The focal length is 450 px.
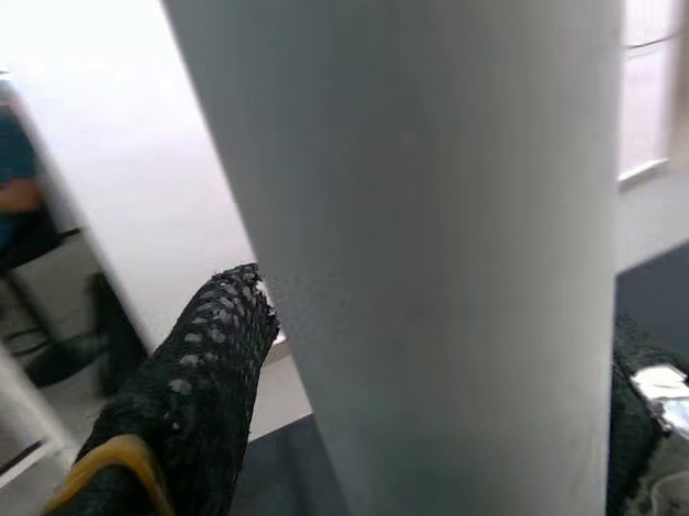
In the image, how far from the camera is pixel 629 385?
2.33 inches

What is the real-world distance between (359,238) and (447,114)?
0.02 meters

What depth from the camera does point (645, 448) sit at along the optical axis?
0.06 metres

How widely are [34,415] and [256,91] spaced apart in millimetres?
1196

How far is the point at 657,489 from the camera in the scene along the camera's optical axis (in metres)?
0.06

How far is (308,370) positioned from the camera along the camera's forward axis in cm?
6.7

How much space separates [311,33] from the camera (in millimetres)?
60

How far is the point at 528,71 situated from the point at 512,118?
0.01m

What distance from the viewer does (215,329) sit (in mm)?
70

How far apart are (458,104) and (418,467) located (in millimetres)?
48

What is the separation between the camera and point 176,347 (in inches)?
2.59

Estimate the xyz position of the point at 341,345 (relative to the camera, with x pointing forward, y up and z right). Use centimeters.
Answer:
(6.1, -1.2, 0.0)

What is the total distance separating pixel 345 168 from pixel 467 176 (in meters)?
0.01

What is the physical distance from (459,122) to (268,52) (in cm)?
3.1

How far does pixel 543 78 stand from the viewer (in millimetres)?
49

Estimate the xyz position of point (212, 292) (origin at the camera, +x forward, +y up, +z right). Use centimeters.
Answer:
(7.8, -0.6, -2.3)

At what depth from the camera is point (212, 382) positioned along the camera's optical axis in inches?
2.50

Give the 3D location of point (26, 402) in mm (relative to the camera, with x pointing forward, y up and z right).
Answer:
(961, -311, -683)
